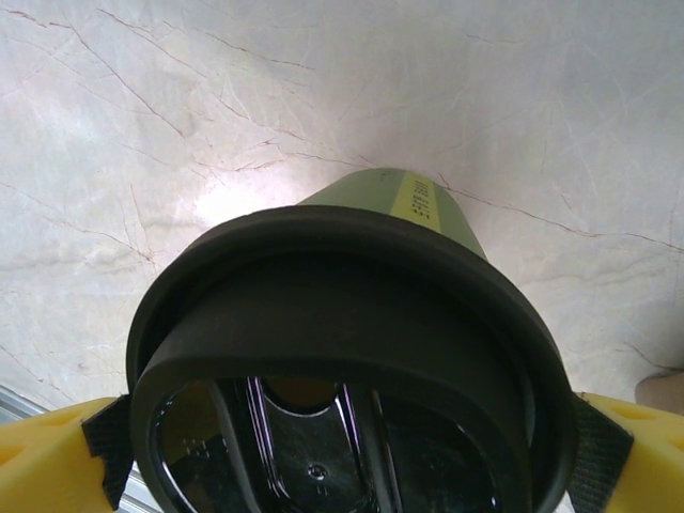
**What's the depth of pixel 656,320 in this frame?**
about 17.3 cm

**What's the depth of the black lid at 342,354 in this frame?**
about 5.7 cm

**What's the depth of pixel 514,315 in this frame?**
about 6.8 cm

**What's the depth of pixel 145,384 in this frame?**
about 7.1 cm

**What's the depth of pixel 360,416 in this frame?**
about 7.0 cm

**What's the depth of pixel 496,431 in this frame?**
about 6.1 cm

